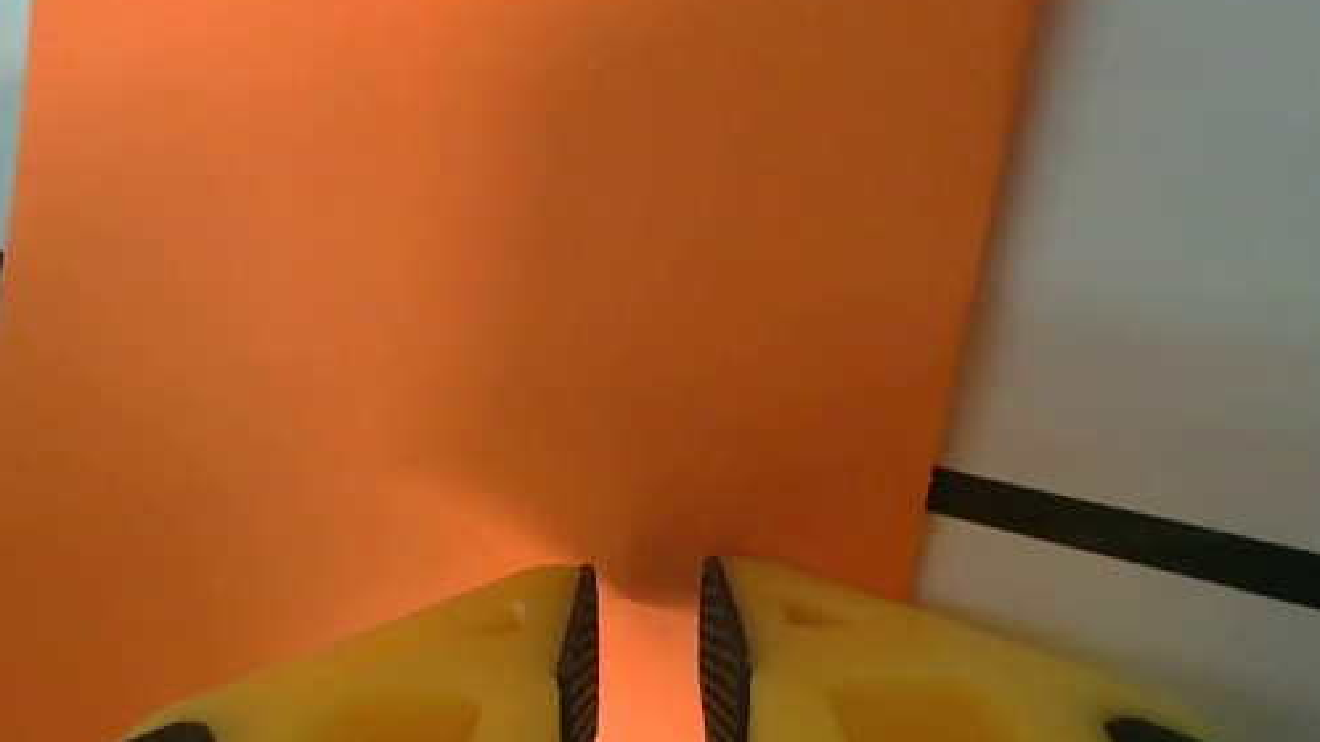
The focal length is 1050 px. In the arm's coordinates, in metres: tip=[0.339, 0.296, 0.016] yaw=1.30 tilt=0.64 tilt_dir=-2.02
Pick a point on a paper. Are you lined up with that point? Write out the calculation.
Paper: pixel (526, 59)
Spot straight below the gripper: (670, 598)
Offset right in the image: about -0.012 m
Offset up in the image: about 0.048 m
Image right, in the arm's axes = (cos(yaw), sin(yaw)) = (cos(1.30), sin(1.30)) = (0.267, 0.964)
Image up, in the arm's axes = (-sin(yaw), cos(yaw)) = (-0.964, 0.267)
Move = offset right * image right + offset up * image up = -0.012 * (0.267, 0.964) + 0.048 * (-0.964, 0.267) = (-0.049, 0.001) m
New position = tip + move = (0.339, 0.296) + (-0.049, 0.001) = (0.290, 0.297) m
Distance to move = sqrt((-0.049)^2 + 0.001^2) = 0.049 m
Lined up (within 0.02 m)? 0.049 >= 0.02, so no
